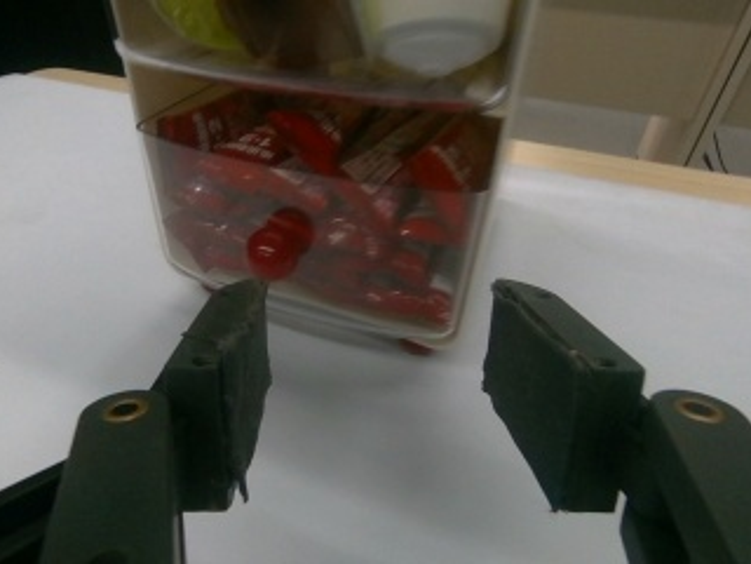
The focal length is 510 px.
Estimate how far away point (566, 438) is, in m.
0.074
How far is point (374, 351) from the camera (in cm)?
20.7
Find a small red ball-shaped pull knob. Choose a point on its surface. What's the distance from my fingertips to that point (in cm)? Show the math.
Where the fingertips would meet: at (372, 311), depth ≈ 11.2 cm
Small red ball-shaped pull knob: at (278, 247), depth ≈ 15.9 cm
Forward = object depth - fingertip depth = 15.9 - 11.2 = 4.7 cm
Right of the fingertips ≈ -2.6 cm
Down from the fingertips ≈ -1.7 cm
Distance = √(forward² + right² + down²) = √(4.7² + (-2.6)² + (-1.7)²) = 5.6 cm
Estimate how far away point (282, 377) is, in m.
0.196
